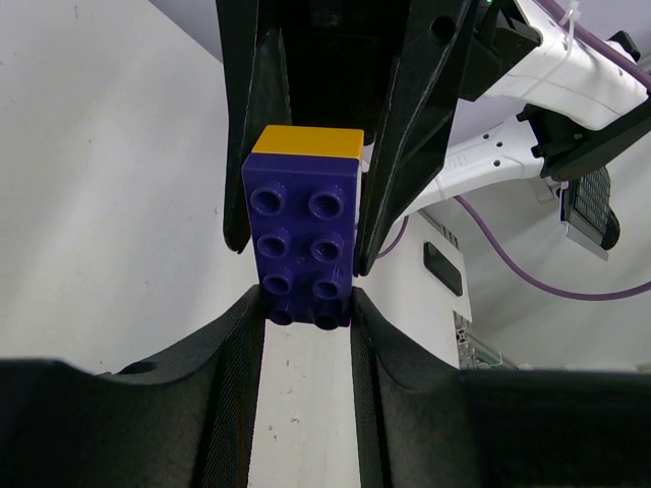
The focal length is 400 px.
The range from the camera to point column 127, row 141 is 44.9 centimeters.
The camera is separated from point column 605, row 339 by 141.5 centimeters.
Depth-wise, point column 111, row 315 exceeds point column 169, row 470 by 30.1 centimeters.
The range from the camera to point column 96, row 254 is 37.6 centimeters.
